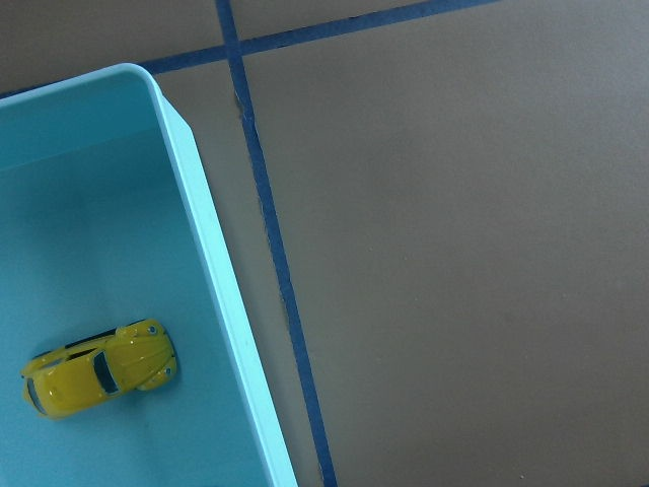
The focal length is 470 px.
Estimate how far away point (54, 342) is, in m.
0.351
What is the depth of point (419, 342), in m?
0.363
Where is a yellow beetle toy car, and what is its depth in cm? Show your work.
Position in the image: (73, 377)
Edge pixels: (23, 393), (171, 346)
Span in the image = sqrt((171 - 23)^2 + (393 - 346)^2) = 155 px
Physical span ≈ 10.5 cm
Distance = focal length * physical span / span in the image = 470 * 10.5 / 155 = 31.8 cm
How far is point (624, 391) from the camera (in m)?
0.371
